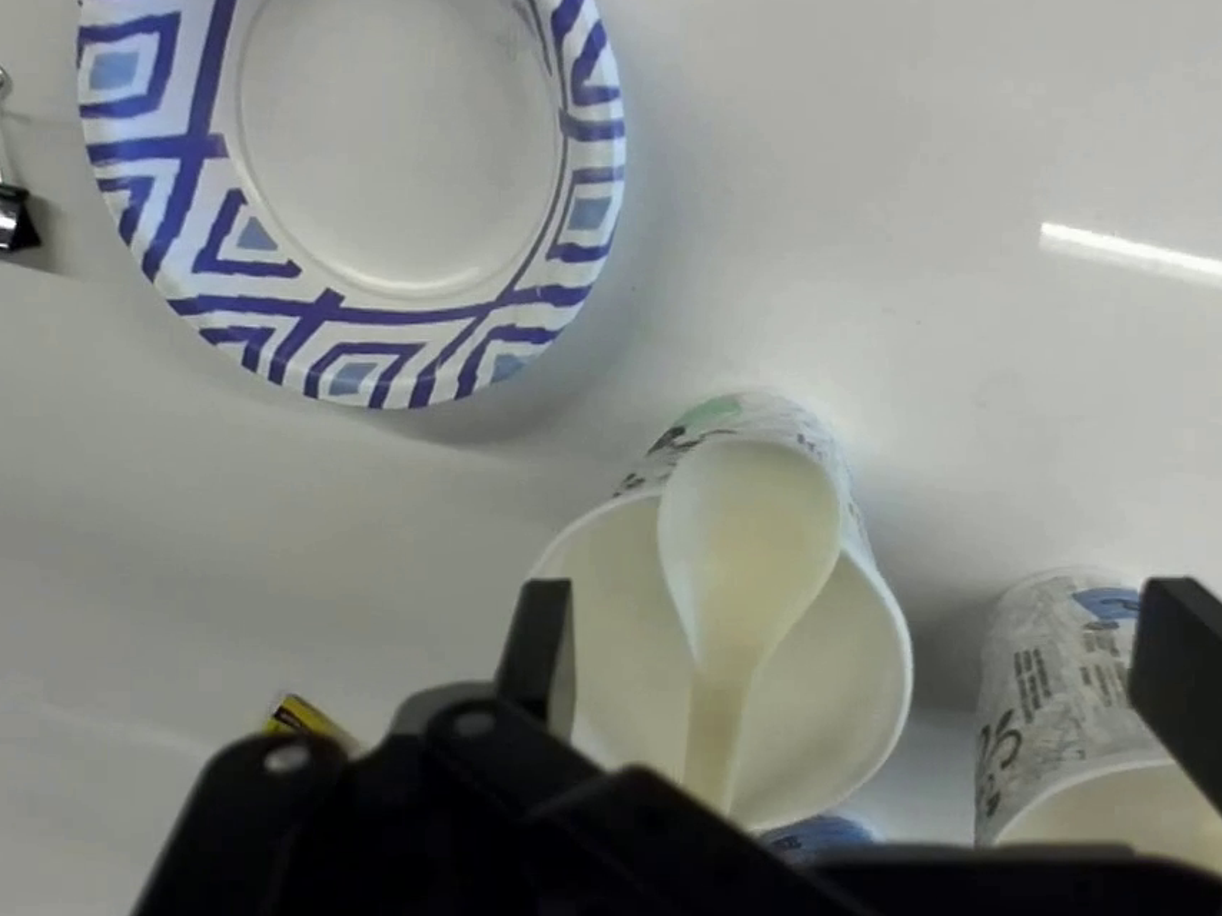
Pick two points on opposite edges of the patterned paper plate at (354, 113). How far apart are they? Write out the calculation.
Physical span ≈ 14.4 cm
Opposite edges: (99, 183), (621, 183)
Apparent span = 621 - 99 = 522 px
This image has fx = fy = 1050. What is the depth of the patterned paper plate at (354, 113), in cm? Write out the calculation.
Depth = focal length * physical span / apparent span = 1050 * 14.4 / 522 = 29.0 cm
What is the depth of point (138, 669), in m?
0.402
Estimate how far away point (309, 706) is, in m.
0.395
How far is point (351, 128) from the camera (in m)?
0.306
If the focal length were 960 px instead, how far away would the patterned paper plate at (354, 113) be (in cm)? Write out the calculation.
Depth = focal length * physical span / apparent span = 960 * 14.4 / 522 = 26.5 cm
